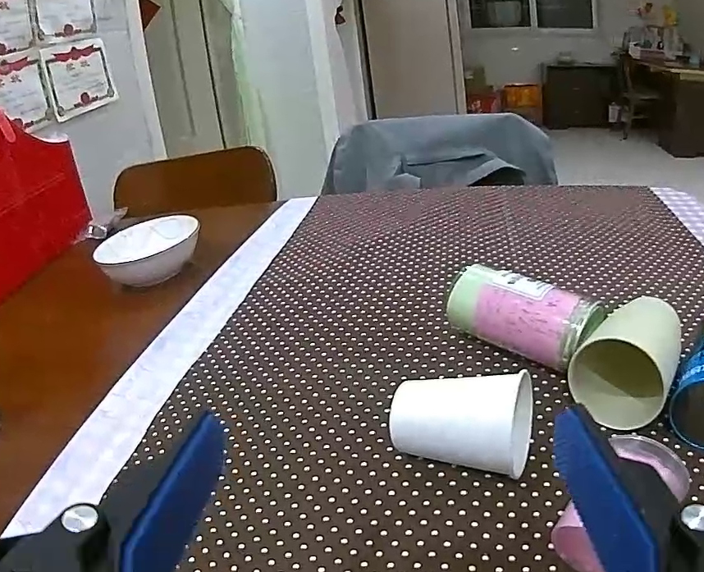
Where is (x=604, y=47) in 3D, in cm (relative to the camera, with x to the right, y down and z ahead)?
(258.2, -249.2, 433.5)

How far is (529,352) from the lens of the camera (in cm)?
40.0

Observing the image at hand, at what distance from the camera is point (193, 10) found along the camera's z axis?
2.146 m

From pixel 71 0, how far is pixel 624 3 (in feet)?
16.775

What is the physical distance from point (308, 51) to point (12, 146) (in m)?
1.862

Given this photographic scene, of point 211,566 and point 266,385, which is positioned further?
point 266,385

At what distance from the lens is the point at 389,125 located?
111.1cm

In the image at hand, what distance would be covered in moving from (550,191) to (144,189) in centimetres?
92.2

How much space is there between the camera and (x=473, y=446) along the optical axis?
30.2 centimetres

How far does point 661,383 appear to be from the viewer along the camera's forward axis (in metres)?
0.324

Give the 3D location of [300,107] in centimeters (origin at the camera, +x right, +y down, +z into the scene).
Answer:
(-26.9, -90.4, 245.1)

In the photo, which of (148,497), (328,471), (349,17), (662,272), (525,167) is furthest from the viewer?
(349,17)

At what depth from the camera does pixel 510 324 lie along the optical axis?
0.406 m

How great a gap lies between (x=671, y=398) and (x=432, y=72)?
3864 mm

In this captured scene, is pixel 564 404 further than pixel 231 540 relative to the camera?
Yes

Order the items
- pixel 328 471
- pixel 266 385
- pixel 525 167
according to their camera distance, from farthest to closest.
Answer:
pixel 525 167
pixel 266 385
pixel 328 471

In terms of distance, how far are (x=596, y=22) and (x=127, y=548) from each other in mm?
5607

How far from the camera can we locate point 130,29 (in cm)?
140.2

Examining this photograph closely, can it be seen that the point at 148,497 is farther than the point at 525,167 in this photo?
No

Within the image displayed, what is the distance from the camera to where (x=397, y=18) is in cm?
355.9

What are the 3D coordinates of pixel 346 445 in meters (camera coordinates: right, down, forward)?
(-0.005, 0.122, 0.373)

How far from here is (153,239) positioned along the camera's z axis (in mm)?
757

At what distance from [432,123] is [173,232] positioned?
0.642m
